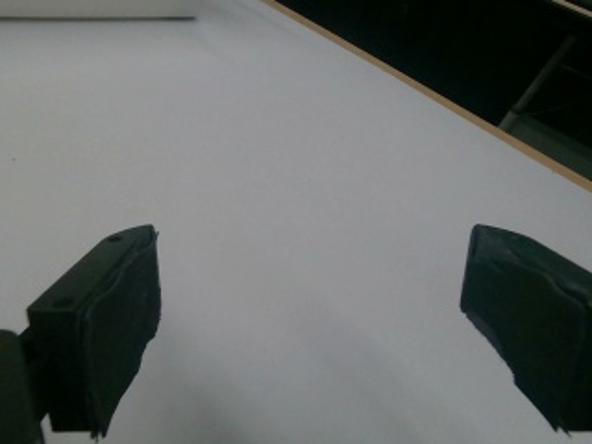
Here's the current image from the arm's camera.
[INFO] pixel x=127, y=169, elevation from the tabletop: 0 cm.
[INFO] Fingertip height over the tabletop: 6 cm.
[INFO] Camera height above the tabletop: 14 cm.
